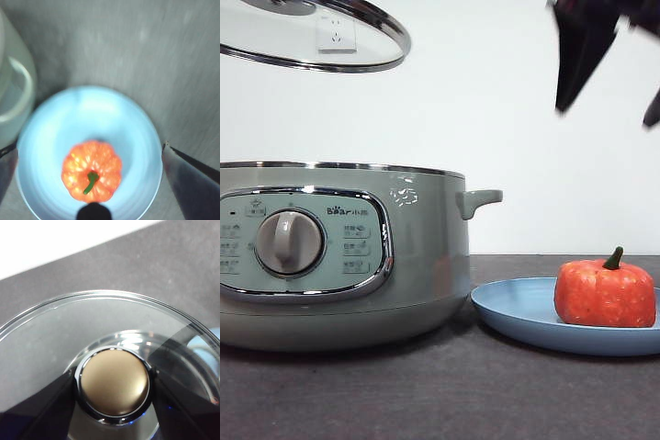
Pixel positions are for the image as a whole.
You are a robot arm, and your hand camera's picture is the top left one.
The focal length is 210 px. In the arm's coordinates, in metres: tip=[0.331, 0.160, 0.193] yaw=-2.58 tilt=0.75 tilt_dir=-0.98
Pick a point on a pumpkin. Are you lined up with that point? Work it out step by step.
Pumpkin: at (91, 176)
Where the gripper would land if lowered vertically: (91, 168)
Gap right in the picture ~ 0.001 m
Gap up in the picture ~ -0.010 m
Picture right, in the arm's axes = (cos(yaw), sin(yaw)) = (cos(-2.58), sin(-2.58)) = (-0.846, -0.533)
Picture up, in the arm's axes = (-sin(yaw), cos(yaw)) = (0.533, -0.846)
Move = gap right * picture right + gap up * picture up = 0.001 * (-0.846, -0.533) + (-0.010) * (0.533, -0.846) = (-0.006, 0.008) m
New position = tip + move = (0.331, 0.160) + (-0.006, 0.008) = (0.325, 0.168) m
Length of the move = sqrt((-0.006)**2 + 0.008**2) = 0.010 m
Lined up (within 0.02 m)? 0.010 < 0.02, so yes
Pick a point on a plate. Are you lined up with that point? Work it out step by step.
Plate: at (87, 114)
Where the gripper would land if lowered vertically: (91, 168)
Gap right in the picture ~ -0.008 m
Gap up in the picture ~ 0.085 m
Picture right, in the arm's axes = (cos(yaw), sin(yaw)) = (cos(-2.58), sin(-2.58)) = (-0.846, -0.533)
Picture up, in the arm's axes = (-sin(yaw), cos(yaw)) = (0.533, -0.846)
Move = gap right * picture right + gap up * picture up = -0.008 * (-0.846, -0.533) + 0.085 * (0.533, -0.846) = (0.052, -0.068) m
New position = tip + move = (0.331, 0.160) + (0.052, -0.068) = (0.383, 0.092) m
Length of the move = sqrt(0.052**2 + (-0.068)**2) = 0.086 m
Lined up (within 0.02 m)? 0.086 >= 0.02, so no
